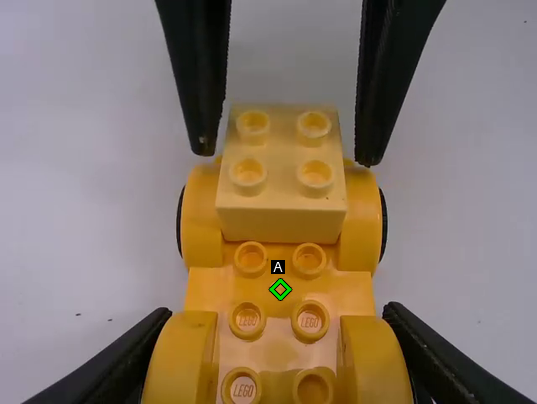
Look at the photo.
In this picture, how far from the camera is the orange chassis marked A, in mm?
89 mm.
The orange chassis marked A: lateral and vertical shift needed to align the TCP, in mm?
1 mm right; 13 mm up.
